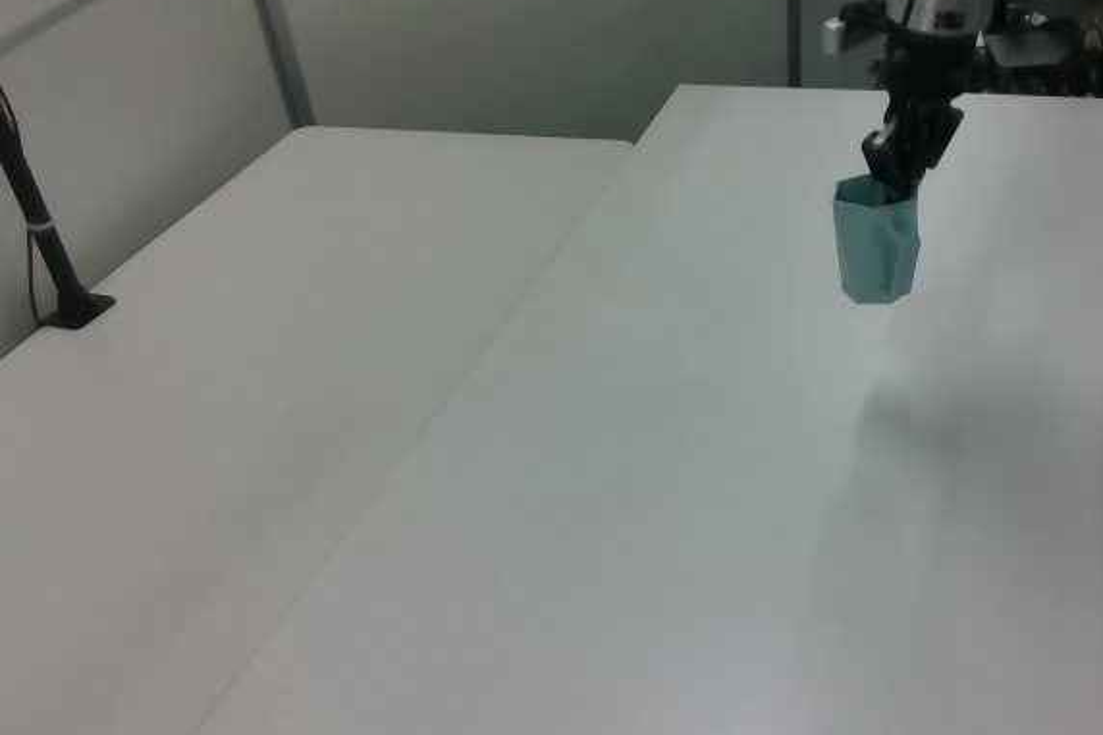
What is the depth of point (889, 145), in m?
1.029
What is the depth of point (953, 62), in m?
0.998
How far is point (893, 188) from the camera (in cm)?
109.9
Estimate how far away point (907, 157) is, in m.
1.069
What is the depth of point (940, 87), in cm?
100.9
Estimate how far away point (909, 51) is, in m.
1.008
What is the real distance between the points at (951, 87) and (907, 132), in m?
0.054
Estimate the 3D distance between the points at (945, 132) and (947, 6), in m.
0.156
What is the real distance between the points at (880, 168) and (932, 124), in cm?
5.9
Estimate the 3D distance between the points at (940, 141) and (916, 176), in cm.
3.7
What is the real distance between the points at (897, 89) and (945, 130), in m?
0.096
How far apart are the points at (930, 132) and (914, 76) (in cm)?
7.6
